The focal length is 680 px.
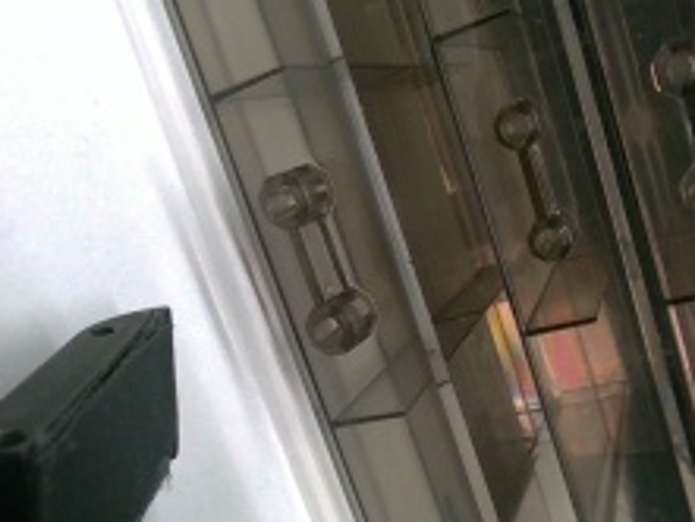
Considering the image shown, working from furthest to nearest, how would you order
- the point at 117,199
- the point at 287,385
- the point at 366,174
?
1. the point at 366,174
2. the point at 287,385
3. the point at 117,199

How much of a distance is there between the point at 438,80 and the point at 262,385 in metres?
0.077

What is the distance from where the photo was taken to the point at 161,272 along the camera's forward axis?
11.8 centimetres

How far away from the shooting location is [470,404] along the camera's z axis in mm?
172

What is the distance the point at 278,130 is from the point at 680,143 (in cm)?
8.6

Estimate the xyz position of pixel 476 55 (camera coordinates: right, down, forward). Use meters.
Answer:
(0.028, -0.044, 0.149)

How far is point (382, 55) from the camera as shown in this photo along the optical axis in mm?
156

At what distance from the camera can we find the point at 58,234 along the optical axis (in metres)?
0.101

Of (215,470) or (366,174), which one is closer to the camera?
(215,470)

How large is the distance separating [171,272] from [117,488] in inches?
2.05

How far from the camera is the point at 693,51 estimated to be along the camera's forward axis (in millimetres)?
129

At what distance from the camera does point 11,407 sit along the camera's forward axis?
0.212 feet

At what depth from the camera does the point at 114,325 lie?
84mm

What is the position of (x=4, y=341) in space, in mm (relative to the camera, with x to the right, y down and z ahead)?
(-45, 11, 90)

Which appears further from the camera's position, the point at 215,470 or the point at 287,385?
the point at 287,385

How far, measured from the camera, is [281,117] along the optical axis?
6.36 inches

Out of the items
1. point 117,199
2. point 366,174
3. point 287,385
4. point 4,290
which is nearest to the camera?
point 4,290

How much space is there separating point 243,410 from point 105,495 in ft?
0.187

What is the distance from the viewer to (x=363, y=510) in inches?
6.01

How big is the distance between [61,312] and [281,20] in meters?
0.094

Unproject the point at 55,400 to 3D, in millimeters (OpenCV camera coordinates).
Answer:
(-28, 13, 65)

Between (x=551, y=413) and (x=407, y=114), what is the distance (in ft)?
0.262

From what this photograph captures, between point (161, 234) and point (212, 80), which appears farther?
point (212, 80)
